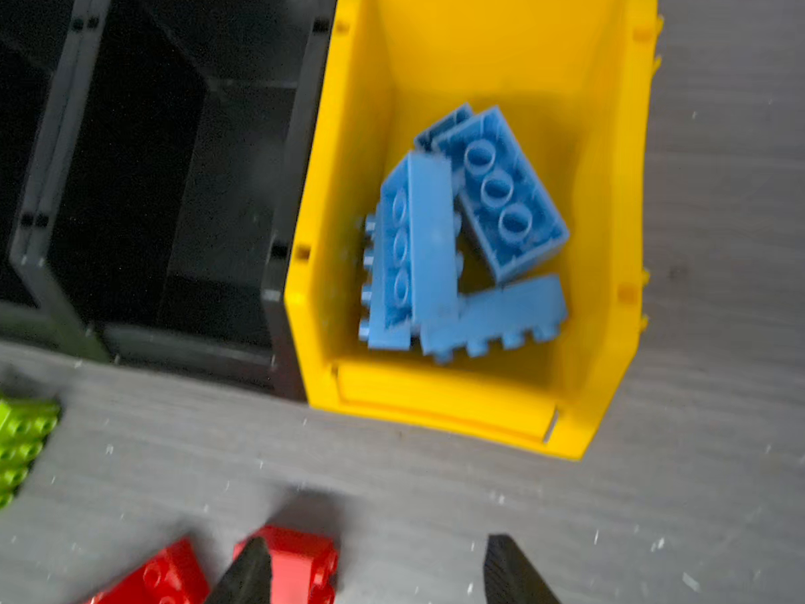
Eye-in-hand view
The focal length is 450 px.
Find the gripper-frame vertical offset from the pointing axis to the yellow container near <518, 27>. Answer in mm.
It's 100 mm up in the gripper's frame.
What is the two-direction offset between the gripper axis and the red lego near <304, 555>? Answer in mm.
You'd move 39 mm to the left and 99 mm down.
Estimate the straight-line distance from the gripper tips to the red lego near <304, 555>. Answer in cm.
I estimate 12.8 cm.
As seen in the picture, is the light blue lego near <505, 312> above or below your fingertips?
In the picture, the light blue lego near <505, 312> is above the fingertips.
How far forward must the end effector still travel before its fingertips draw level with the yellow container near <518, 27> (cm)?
I'd say 16.8 cm.
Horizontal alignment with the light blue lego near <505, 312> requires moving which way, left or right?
Right for the light blue lego near <505, 312>.
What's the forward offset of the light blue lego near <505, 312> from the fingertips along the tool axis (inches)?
4.4 in along the approach axis.
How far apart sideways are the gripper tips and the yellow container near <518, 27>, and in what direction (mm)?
From here, 56 mm to the right.
